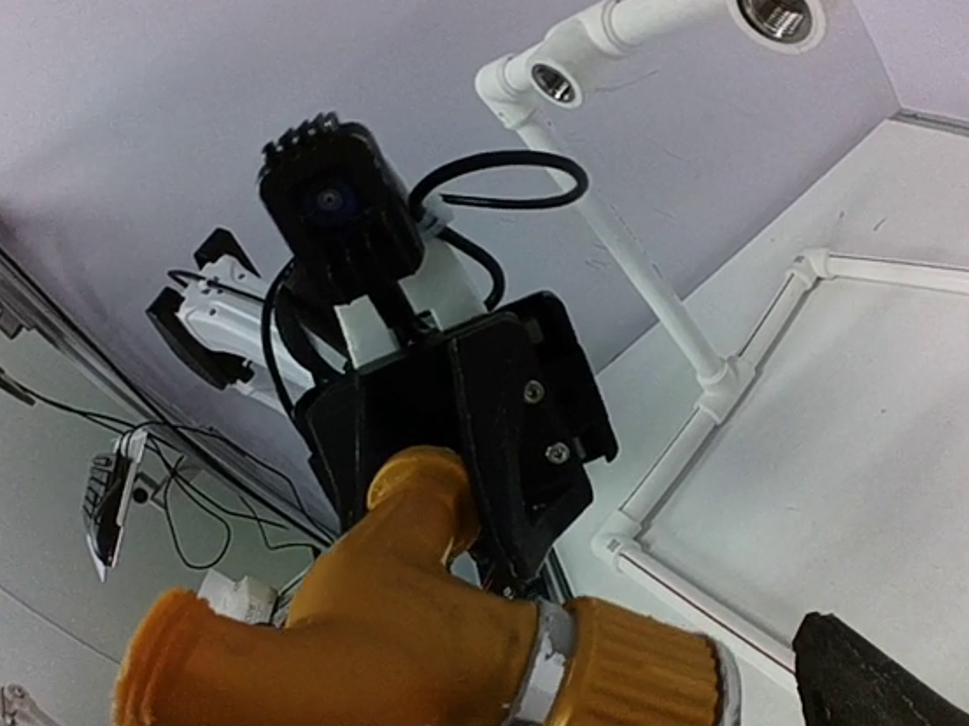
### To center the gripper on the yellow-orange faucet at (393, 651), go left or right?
The yellow-orange faucet at (393, 651)? left.

